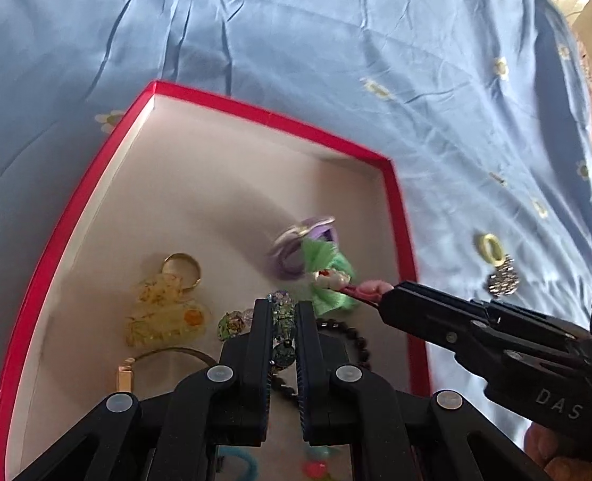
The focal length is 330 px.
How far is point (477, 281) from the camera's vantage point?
0.274m

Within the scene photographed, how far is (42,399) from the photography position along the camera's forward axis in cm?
10.7

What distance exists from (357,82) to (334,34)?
0.289 feet

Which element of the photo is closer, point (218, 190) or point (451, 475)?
point (451, 475)

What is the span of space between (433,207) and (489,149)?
0.870 feet

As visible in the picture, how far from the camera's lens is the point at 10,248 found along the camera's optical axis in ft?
0.413

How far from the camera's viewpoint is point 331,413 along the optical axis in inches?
2.78

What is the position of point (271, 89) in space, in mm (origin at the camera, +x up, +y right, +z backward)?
(146, -23, -293)

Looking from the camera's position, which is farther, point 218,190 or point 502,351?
point 218,190

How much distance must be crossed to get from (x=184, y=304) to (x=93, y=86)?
24.3cm

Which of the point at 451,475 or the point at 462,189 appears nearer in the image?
the point at 451,475

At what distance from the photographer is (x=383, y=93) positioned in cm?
38.3

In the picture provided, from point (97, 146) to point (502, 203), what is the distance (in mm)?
435

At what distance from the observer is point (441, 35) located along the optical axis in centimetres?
43.6

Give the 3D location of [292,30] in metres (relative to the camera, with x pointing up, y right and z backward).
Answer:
(0.271, -0.002, -0.362)

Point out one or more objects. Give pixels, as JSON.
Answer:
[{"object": "black bead bracelet", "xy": [352, 337]}]

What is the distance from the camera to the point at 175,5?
0.975 feet

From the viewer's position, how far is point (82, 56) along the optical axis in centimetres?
25.2
